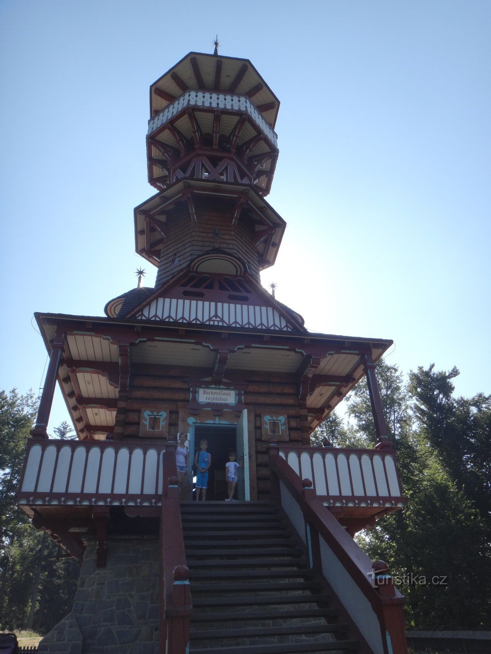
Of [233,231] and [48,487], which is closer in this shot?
[48,487]

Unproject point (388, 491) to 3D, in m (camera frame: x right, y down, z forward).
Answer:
(2.81, 3.23, 9.14)

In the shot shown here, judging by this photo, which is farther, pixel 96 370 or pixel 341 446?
pixel 341 446

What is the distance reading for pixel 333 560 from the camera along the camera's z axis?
19.1 ft

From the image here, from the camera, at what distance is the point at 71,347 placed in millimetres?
10719

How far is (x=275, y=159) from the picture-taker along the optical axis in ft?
60.2

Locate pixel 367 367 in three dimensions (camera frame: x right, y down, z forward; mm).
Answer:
(2864, 945, 10922)

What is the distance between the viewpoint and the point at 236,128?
1653cm

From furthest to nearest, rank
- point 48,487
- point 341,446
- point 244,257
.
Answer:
point 341,446 > point 244,257 > point 48,487

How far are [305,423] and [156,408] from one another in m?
3.53

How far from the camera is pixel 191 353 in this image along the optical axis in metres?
10.9

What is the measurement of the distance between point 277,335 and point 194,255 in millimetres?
4536

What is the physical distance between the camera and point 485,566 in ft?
64.2

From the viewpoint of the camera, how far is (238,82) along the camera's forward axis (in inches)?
693

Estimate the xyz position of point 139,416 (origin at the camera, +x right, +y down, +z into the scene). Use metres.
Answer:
(-2.36, 2.00, 10.41)

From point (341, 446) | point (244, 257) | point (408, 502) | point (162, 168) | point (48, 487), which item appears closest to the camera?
point (48, 487)

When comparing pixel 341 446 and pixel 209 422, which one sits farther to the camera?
pixel 341 446

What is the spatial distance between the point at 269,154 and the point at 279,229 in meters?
3.48

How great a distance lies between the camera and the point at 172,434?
10305 mm

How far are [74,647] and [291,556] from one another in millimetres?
3891

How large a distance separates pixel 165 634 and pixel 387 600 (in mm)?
2157

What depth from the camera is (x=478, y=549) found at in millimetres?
20266

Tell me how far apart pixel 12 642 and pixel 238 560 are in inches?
244
